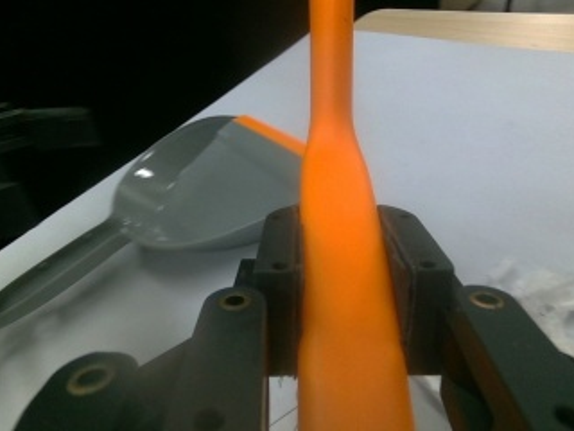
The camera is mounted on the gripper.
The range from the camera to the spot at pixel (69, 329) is 27.3 centimetres.
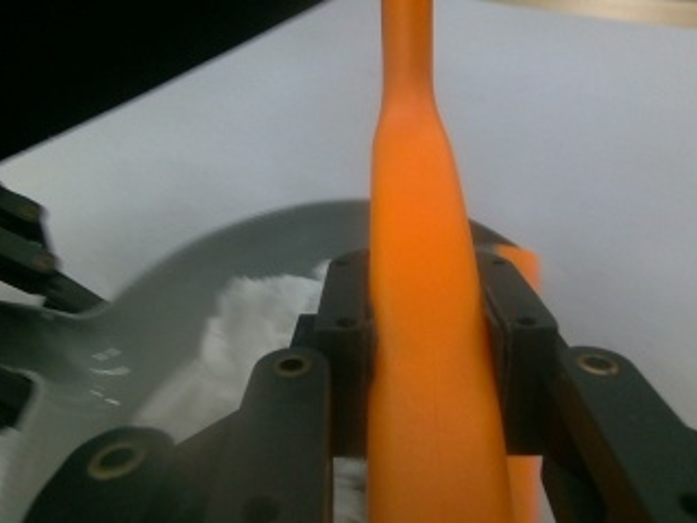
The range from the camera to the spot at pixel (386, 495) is 6.9 centimetres.
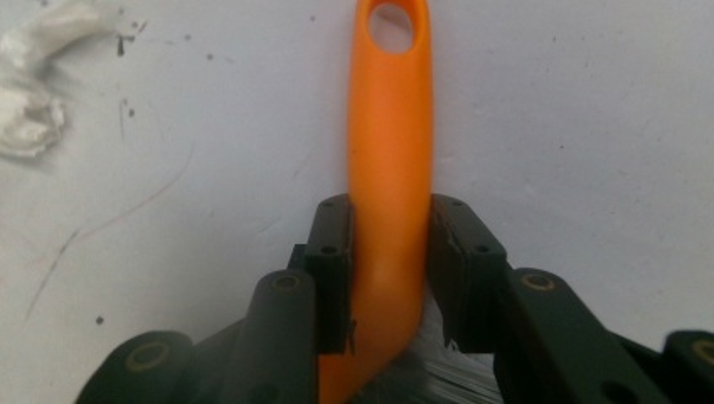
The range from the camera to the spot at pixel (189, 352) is 5.7 centimetres.
